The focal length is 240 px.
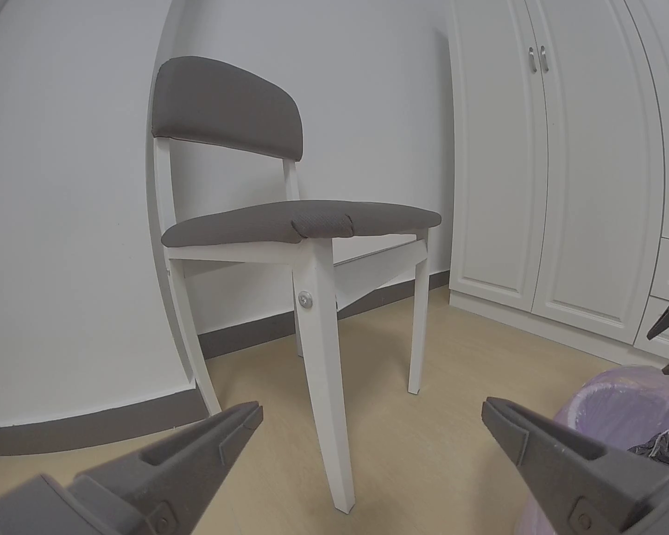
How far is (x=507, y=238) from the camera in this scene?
30.34 inches

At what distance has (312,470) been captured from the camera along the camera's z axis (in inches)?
13.88

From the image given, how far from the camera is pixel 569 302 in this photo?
58.1 centimetres

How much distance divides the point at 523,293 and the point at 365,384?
2.232 feet

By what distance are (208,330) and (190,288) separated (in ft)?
0.485

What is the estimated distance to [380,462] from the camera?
1.173ft

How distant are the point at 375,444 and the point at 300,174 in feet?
2.664

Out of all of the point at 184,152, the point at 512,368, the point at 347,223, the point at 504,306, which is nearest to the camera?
the point at 347,223

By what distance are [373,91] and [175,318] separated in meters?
1.067

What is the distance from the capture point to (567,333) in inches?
23.17

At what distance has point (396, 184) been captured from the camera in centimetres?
103.3

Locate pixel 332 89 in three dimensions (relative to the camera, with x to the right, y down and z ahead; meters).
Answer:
(-0.023, -0.679, 0.806)

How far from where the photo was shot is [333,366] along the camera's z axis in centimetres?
21.2

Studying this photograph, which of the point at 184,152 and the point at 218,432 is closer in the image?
the point at 218,432

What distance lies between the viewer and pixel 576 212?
1.763ft

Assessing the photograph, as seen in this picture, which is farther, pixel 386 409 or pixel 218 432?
pixel 386 409

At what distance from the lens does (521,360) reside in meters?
0.582

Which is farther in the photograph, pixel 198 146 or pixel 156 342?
pixel 198 146

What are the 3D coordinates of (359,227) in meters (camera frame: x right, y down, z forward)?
(0.018, -0.030, 0.179)

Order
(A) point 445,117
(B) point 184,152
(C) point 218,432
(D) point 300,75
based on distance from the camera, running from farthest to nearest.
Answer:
(A) point 445,117
(D) point 300,75
(B) point 184,152
(C) point 218,432

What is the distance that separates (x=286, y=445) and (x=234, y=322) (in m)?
0.465

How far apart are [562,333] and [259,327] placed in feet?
3.584

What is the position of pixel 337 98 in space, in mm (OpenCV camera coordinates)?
(-6, -645, 822)
